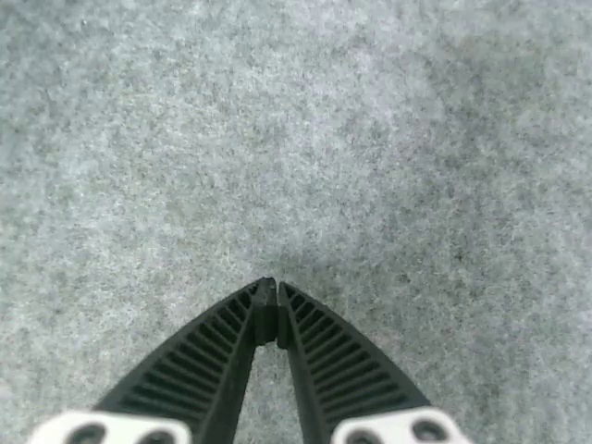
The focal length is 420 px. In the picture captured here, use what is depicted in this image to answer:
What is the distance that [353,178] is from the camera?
14.2 cm

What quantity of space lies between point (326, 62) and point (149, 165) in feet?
0.23

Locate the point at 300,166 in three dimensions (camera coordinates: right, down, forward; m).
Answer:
(-0.002, -0.019, 0.142)

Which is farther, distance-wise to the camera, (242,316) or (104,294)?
(104,294)

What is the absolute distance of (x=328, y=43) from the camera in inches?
5.78

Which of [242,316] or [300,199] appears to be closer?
[242,316]

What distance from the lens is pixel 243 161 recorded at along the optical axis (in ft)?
0.47

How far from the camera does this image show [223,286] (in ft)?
0.45

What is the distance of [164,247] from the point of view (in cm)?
13.8

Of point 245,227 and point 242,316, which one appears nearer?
point 242,316

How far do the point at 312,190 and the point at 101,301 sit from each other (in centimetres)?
7.8

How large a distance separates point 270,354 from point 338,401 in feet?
0.18

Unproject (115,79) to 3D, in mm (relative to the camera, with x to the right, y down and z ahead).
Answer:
(-65, -49, 143)

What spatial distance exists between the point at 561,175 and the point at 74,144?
16.6cm

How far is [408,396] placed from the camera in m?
0.08

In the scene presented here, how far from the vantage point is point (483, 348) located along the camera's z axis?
0.14 metres

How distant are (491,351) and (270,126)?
10.6cm

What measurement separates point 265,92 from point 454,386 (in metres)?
0.12

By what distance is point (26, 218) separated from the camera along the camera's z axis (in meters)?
0.14

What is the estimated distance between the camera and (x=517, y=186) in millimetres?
144

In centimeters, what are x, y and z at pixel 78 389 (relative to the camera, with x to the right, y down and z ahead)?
(-7.2, 5.3, 13.3)
